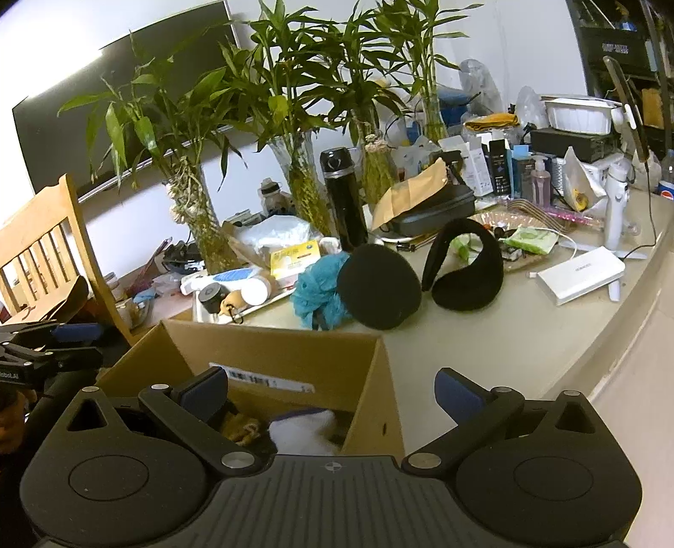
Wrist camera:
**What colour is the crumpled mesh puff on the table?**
The mesh puff is teal blue.

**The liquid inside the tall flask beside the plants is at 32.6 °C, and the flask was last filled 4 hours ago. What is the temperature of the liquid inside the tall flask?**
The liquid inside the flask is at 32.6 °C.

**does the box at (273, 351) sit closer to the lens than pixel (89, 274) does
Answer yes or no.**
Yes

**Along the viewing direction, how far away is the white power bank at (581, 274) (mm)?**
408 mm

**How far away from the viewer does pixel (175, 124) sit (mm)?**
555 mm

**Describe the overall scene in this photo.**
A cluttered table holds bottles, packages and many other household items, with several leafy plants in glass vases standing among them. A wooden chair is on the left, a large screen hangs on the wall behind, and the gripper's two jaws are at the bottom of the view.

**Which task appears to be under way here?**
Probably sorting or packing items

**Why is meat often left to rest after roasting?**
Resting helps the meat hold on to its juices when it is cut.

